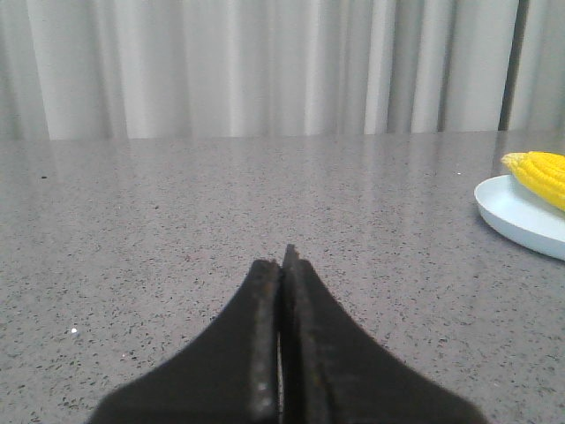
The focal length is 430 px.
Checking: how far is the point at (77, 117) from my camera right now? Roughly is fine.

Approximately 74 centimeters.

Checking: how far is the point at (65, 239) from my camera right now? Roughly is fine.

Approximately 38 centimeters.

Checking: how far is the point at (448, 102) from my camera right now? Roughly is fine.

Approximately 80 centimeters.

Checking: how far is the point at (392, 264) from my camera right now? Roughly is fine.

Approximately 33 centimeters.

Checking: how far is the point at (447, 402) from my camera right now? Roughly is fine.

Approximately 6 centimeters.

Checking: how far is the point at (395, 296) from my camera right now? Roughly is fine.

Approximately 29 centimeters.

